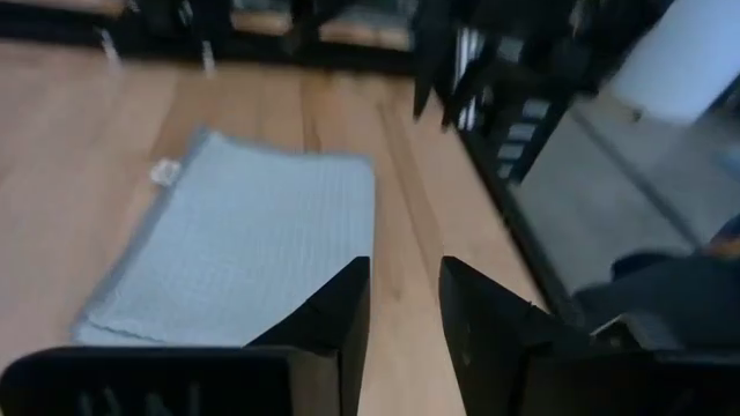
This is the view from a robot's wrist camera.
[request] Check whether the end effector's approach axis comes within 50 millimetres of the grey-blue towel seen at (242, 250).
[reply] no
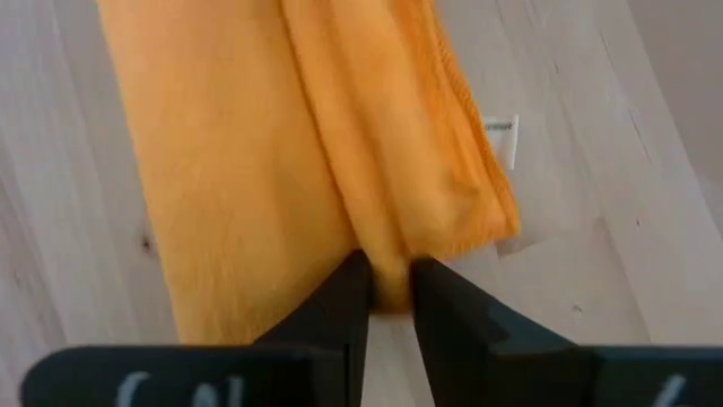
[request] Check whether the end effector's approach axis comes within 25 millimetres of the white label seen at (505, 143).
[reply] no
